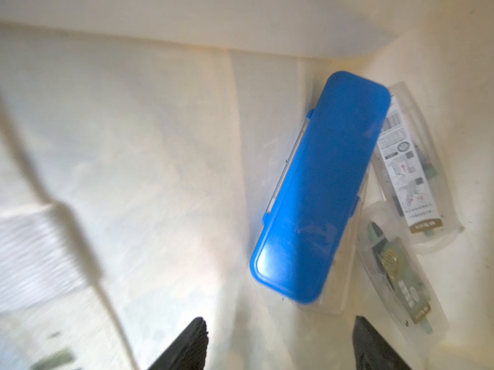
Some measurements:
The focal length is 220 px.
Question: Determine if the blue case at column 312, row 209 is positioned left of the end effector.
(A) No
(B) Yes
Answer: A

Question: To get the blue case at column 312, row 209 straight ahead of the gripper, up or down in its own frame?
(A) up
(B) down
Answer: A

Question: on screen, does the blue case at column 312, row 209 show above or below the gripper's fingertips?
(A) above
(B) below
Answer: A

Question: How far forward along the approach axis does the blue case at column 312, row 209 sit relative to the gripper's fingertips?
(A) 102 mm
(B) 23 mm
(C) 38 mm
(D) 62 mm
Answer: D

